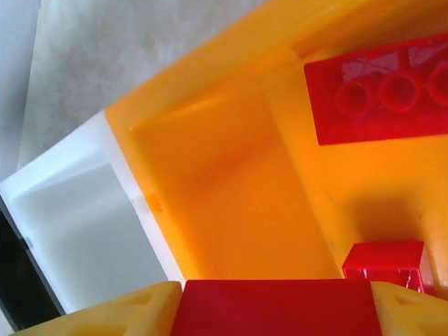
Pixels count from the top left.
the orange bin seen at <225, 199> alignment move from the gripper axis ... Left: 17 millimeters and up: 4 millimeters
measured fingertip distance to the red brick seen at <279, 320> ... 14 millimeters
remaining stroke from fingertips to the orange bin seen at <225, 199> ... 44 millimeters
